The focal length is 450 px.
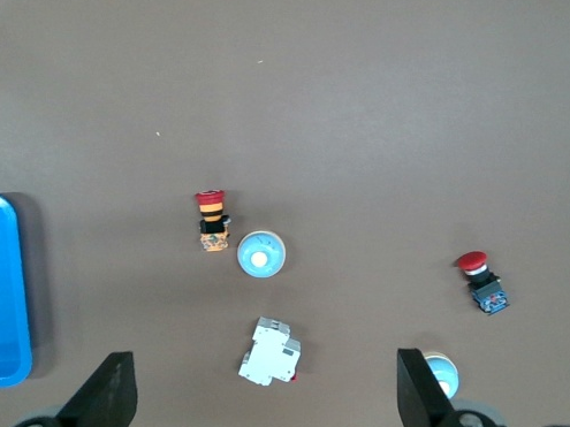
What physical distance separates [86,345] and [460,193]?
0.56m

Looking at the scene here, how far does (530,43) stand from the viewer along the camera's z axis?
564mm

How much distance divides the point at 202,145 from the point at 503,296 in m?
0.45

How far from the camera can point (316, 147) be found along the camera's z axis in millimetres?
594

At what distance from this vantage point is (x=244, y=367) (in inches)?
23.60

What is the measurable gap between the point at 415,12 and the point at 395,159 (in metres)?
0.19

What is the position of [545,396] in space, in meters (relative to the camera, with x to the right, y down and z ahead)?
(0.366, 0.258, 0.624)

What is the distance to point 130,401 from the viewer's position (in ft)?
0.48

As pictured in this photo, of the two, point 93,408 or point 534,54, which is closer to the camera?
point 93,408

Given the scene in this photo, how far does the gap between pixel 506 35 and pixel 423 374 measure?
0.57 m

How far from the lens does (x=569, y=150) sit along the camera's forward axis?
0.58m

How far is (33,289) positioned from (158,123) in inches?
11.56

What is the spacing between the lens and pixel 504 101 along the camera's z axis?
0.57 m

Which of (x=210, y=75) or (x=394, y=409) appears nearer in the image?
(x=210, y=75)

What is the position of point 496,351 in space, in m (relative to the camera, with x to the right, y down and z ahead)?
(0.295, 0.192, 0.618)

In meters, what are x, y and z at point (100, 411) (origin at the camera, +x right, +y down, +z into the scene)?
(-0.051, 0.055, 0.125)

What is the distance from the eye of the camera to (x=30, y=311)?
63.8 cm

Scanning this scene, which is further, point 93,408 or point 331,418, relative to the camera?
point 331,418

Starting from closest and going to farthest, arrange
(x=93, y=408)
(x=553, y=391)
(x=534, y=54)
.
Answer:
(x=93, y=408) → (x=534, y=54) → (x=553, y=391)

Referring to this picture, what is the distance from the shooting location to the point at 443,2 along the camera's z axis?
56.3 cm

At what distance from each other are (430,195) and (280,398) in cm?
35.4

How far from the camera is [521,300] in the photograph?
23.92 inches

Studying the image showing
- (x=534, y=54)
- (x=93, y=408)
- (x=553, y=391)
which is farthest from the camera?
(x=553, y=391)
